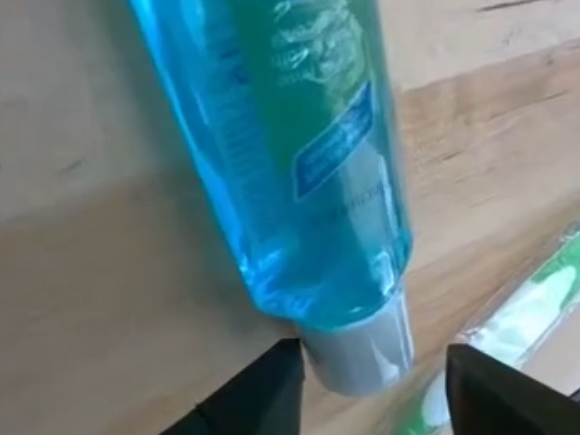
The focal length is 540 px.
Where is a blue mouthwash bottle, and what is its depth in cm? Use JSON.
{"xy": [260, 30], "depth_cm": 6.7}
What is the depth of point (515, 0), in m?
0.115
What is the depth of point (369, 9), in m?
0.077
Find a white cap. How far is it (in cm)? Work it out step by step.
Location: (360, 350)
Endpoints: (315, 368), (408, 333)
Size in pixels = sqrt((408 - 315)^2 + (368 - 333)^2) = 99 px
Real size: about 2.0 cm
Depth = focal length * real size / size in pixels = 540 * 2.0 / 99 = 10.9 cm
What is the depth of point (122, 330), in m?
0.096
